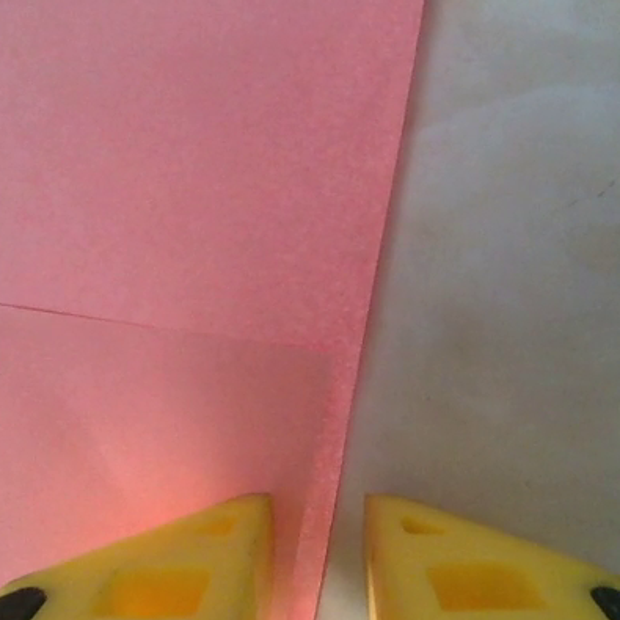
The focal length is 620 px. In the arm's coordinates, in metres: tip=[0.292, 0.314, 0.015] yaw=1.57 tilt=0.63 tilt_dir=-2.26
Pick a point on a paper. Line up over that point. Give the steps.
Paper: at (124, 116)
Where the gripper would land: (334, 513)
Gap right in the picture ≈ -0.036 m
Gap up in the picture ≈ 0.065 m
Picture right, in the arm's axes = (cos(yaw), sin(yaw)) = (cos(1.57), sin(1.57)) = (0.001, 1.000)
Picture up, in the arm's axes = (-sin(yaw), cos(yaw)) = (-1.000, 0.001)
Move = gap right · picture right + gap up · picture up = -0.036 · (0.001, 1.000) + 0.065 · (-1.000, 0.001) = (-0.065, -0.036) m
New position = tip + move = (0.292, 0.314) + (-0.065, -0.036) = (0.227, 0.278) m
Distance to move = √((-0.065)² + (-0.036)²) = 0.074 m
Lined up before moving (within 0.02 m)? 0.074 ≥ 0.02, so no
